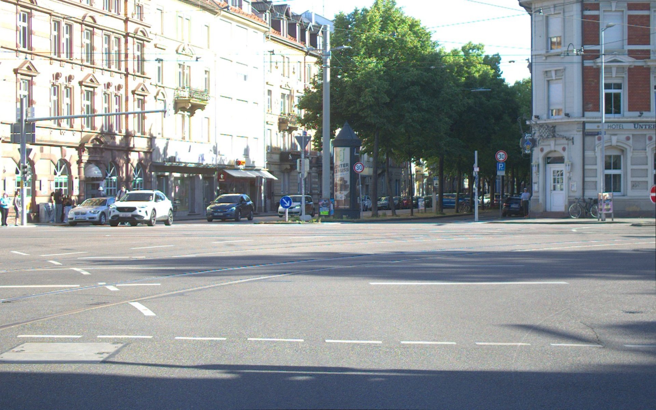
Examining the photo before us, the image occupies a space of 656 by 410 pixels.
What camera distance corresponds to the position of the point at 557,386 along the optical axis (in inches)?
344

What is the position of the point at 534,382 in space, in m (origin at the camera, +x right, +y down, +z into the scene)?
(1.60, 1.37, 8.94)

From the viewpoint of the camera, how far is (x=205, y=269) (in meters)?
19.5

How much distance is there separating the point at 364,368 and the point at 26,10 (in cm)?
5486

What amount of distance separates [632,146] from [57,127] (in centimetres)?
3040

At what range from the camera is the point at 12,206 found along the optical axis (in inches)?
2201

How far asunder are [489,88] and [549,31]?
1968 cm

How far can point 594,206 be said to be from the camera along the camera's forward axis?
57309 mm

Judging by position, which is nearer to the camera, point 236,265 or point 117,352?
point 117,352

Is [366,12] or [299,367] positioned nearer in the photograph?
[299,367]

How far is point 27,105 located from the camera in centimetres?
6090

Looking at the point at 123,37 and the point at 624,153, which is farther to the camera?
the point at 123,37

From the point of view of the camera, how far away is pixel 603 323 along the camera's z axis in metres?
12.6

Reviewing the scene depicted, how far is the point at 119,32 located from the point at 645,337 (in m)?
62.7

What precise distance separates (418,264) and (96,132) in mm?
50149

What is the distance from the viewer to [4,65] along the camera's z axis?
58.9 metres

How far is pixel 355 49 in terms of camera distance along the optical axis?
6955 cm

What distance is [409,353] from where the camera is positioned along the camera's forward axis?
10356 mm

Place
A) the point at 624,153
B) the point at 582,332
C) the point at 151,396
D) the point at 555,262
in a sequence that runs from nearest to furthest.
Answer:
1. the point at 151,396
2. the point at 582,332
3. the point at 555,262
4. the point at 624,153

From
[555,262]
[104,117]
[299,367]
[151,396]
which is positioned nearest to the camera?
[151,396]

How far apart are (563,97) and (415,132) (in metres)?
16.3

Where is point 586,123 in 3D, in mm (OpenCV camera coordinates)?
(12799, -3773, 57560)

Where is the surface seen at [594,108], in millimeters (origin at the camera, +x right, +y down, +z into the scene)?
(13222, -4501, 57551)
